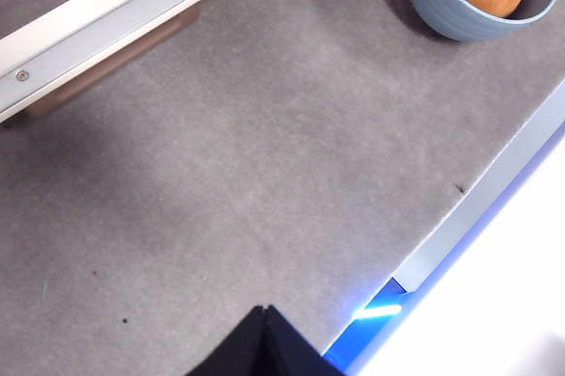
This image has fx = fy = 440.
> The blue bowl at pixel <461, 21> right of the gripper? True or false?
true
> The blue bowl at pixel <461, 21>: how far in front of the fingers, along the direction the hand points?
9.8 in from the fingertips.
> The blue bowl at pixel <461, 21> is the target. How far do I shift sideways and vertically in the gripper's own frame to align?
It's 5.6 in right and 4.0 in up in the gripper's frame.
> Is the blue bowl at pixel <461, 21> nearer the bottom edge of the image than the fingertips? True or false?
False.
